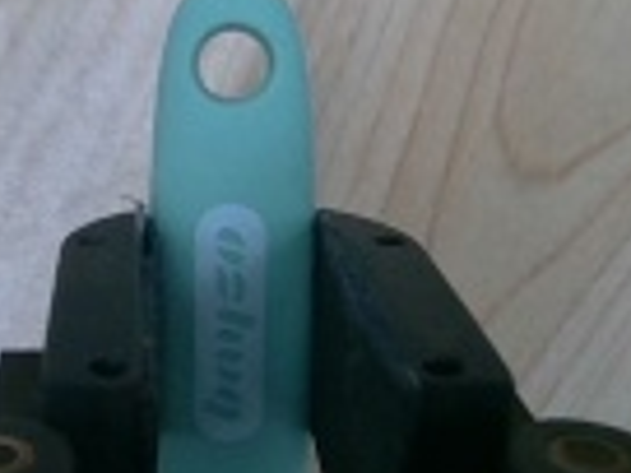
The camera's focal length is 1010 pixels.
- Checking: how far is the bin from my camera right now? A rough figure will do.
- I can't spot any bin.
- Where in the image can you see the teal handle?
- (x=229, y=336)
